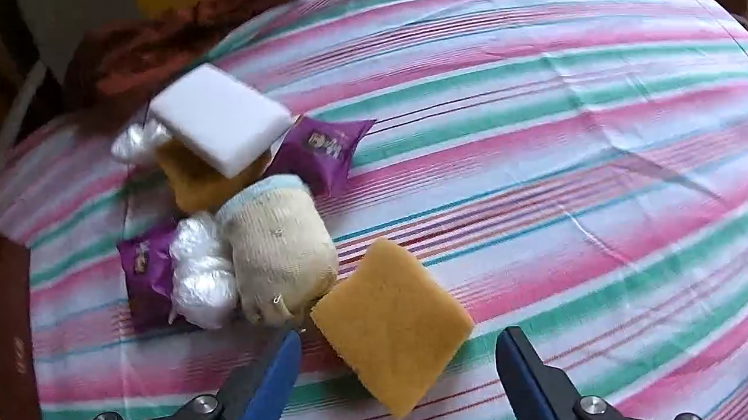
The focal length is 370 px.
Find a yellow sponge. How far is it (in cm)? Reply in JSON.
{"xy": [394, 324], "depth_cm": 15.5}
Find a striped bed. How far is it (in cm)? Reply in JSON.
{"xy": [584, 116], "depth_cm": 23.0}
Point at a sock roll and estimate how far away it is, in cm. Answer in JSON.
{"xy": [281, 253], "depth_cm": 16.8}
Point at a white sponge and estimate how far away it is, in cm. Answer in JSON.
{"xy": [222, 122], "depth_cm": 20.2}
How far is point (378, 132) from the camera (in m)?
0.24
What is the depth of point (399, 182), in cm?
22.4
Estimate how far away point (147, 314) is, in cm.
18.9
